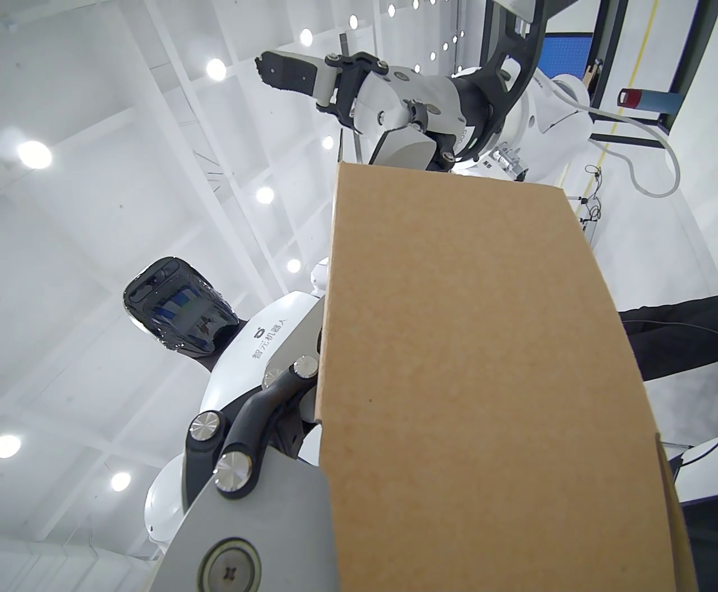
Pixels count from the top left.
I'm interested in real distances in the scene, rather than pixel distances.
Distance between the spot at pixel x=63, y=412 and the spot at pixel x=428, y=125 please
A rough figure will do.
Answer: roughly 5.0 m
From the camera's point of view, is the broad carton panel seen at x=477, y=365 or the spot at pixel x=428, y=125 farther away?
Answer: the spot at pixel x=428, y=125
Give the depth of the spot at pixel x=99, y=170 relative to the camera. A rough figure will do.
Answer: roughly 2.9 m
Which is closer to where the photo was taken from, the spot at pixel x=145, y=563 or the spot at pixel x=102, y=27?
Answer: the spot at pixel x=102, y=27
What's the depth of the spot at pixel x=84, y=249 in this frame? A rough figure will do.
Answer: roughly 3.0 m
